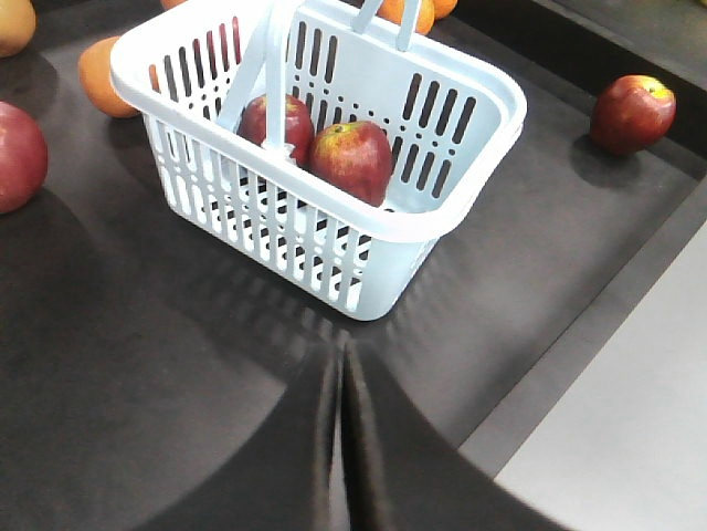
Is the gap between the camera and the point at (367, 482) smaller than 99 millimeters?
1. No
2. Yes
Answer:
2
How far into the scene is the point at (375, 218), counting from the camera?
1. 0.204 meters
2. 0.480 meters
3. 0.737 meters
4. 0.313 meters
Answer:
4
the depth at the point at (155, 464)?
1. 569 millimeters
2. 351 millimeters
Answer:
2
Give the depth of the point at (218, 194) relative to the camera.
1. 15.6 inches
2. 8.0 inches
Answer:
1
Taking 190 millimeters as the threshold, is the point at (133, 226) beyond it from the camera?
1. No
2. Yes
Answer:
2
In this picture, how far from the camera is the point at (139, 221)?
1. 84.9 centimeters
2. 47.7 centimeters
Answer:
2
